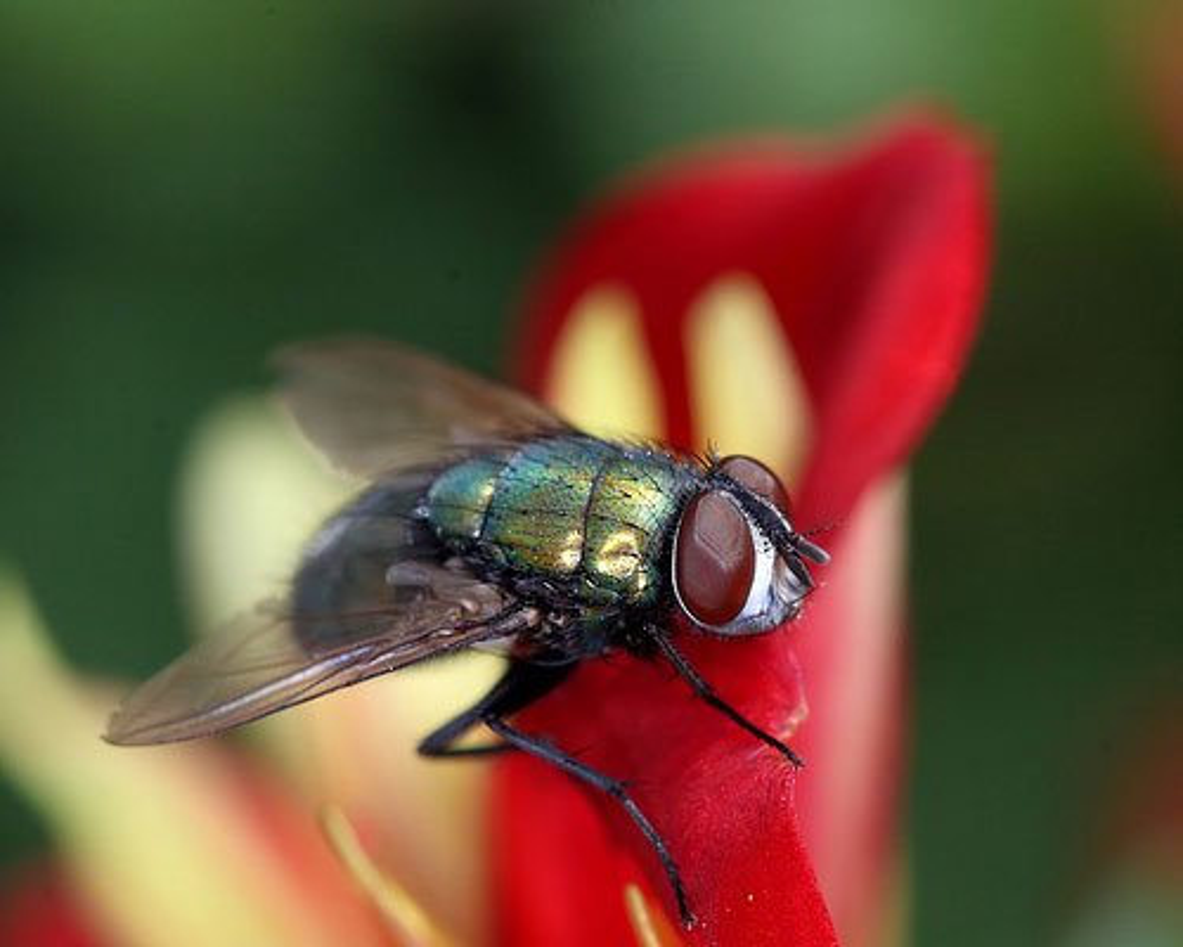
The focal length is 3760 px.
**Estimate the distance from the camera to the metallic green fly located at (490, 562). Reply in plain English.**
Roughly 0.053 metres from the viewpoint.

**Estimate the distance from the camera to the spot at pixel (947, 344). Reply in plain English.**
Roughly 0.053 metres from the viewpoint.

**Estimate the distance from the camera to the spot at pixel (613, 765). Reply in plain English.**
Roughly 0.052 metres from the viewpoint.

